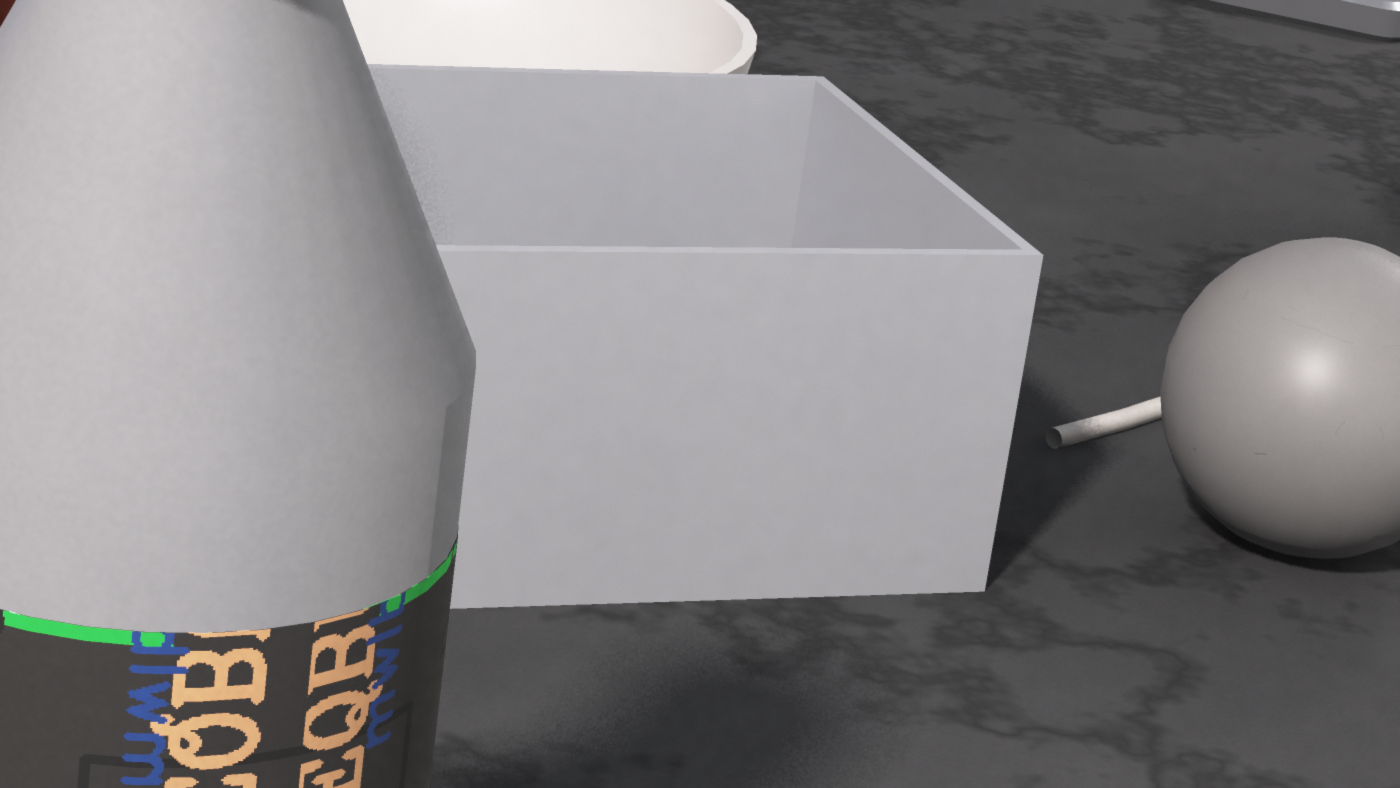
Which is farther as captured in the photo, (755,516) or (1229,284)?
(1229,284)

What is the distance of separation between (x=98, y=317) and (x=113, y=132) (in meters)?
0.016

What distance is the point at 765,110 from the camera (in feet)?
2.068

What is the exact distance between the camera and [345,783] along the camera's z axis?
11.99 inches

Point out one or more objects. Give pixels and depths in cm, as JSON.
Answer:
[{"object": "ball", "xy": [1293, 398], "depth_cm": 57.2}]

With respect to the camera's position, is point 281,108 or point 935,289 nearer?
point 281,108

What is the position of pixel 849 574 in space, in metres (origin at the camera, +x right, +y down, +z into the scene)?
(0.025, 0.030, 0.561)

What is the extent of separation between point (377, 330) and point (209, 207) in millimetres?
19

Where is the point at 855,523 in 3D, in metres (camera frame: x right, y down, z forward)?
(0.026, 0.021, 0.558)

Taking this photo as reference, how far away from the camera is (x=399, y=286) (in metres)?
0.297

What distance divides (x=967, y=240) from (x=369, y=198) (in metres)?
0.286

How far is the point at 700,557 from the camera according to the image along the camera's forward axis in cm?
55.0

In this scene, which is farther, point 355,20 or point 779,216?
point 355,20

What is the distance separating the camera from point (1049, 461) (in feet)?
2.073

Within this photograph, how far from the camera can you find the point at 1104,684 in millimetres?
543

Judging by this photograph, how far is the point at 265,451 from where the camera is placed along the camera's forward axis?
286 mm

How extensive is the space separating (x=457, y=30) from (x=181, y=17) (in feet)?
1.660

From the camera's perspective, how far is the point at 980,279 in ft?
1.797
